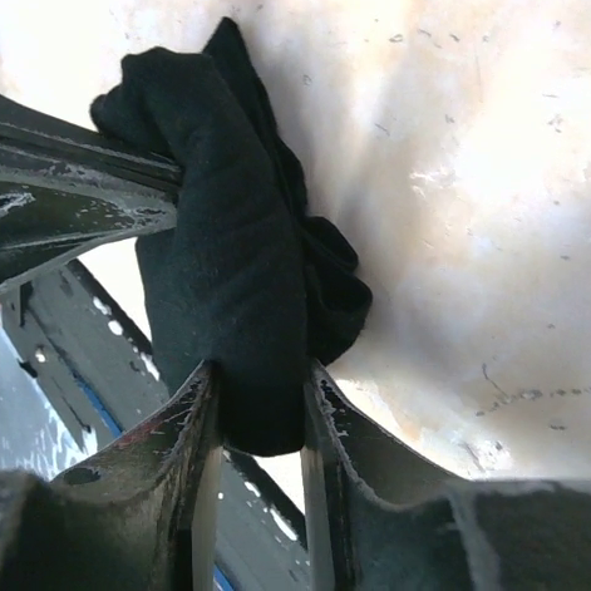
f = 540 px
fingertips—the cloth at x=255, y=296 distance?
30 mm

